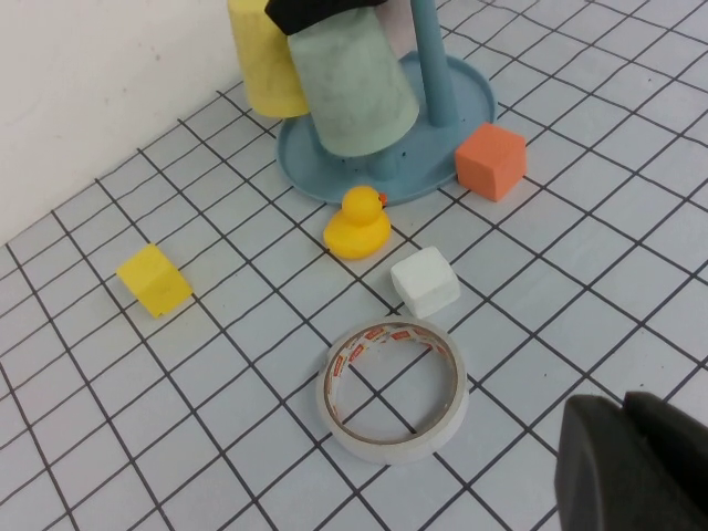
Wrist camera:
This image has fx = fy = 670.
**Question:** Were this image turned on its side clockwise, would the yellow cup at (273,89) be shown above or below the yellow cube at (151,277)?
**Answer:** below

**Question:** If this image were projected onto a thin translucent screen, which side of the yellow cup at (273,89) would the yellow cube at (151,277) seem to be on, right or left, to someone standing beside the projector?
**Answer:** left

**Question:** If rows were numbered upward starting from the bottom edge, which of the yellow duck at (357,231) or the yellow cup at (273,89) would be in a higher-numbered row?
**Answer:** the yellow cup

